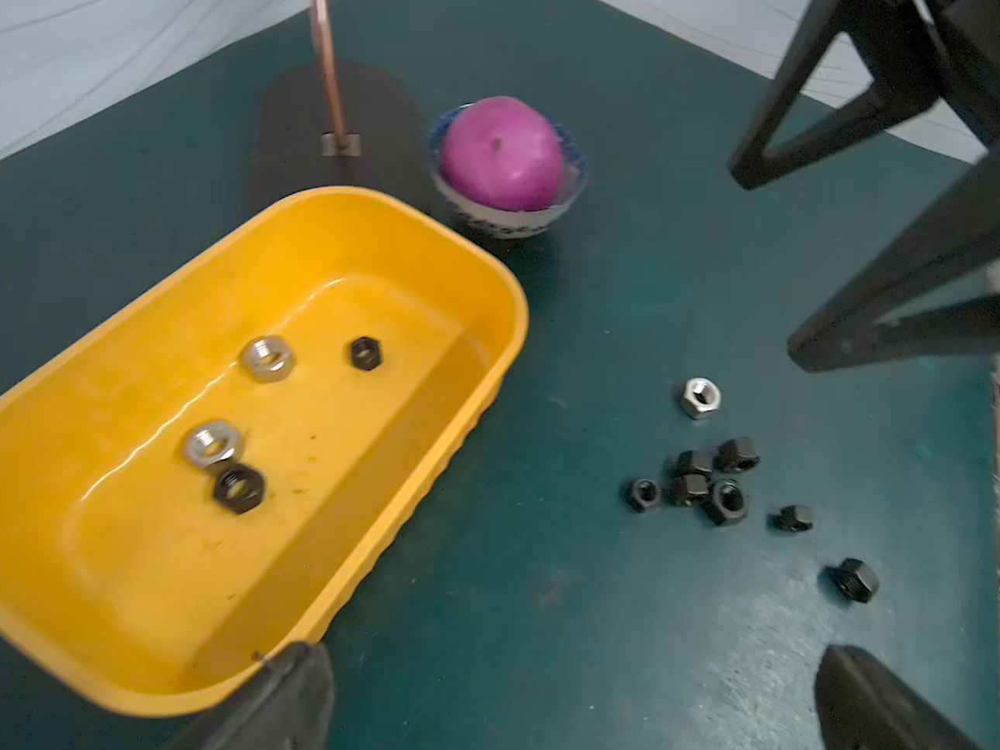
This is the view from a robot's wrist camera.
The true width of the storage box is seventeen centimetres.
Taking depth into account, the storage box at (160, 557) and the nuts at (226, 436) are six centimetres apart.
